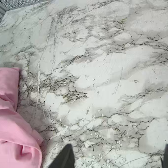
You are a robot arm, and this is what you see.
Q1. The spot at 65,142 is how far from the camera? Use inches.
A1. About 14.4 inches from the camera.

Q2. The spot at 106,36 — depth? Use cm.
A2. 39.5 centimetres.

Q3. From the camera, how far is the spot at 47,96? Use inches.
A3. 17.5 inches or so.

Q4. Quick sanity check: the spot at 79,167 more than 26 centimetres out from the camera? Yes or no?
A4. yes

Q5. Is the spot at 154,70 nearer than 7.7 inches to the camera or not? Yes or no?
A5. no

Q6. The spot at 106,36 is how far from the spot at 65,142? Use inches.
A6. About 9.2 inches, straight-line.

